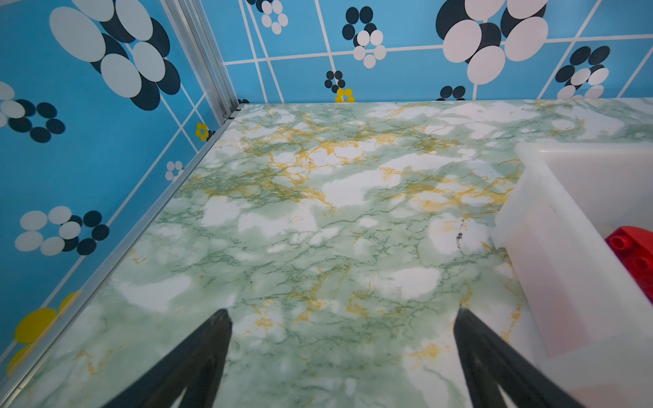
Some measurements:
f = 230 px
Operator: How far must the end effector move forward until its tips are level with the translucent white plastic bin at (583, 189) in millimeters? Leave out the unit.
Robot: 97
Operator: What would it take, sideways and vertically, for the arm to point at the translucent white plastic bin at (583, 189) in millimeters? Leave out the unit. Count right and up as positive.
Robot: (194, 7)
